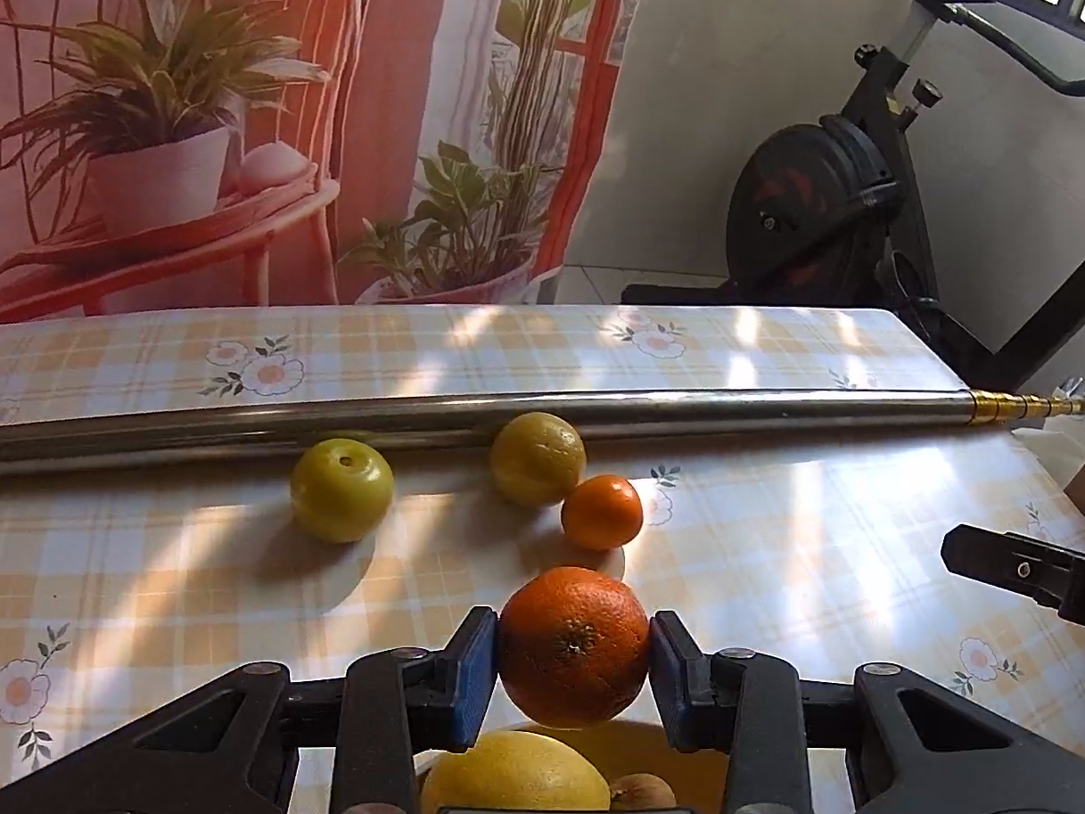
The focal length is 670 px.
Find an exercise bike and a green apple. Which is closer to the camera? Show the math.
Exercise bike: pixel (827, 210), depth ≈ 114.4 cm
Green apple: pixel (341, 480), depth ≈ 26.9 cm
Comparison: 26.9 < 114.4
Closer to the camera: green apple
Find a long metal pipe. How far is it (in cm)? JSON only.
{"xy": [440, 420], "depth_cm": 33.0}
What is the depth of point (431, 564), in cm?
29.6
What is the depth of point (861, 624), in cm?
32.4
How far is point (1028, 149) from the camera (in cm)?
97.8
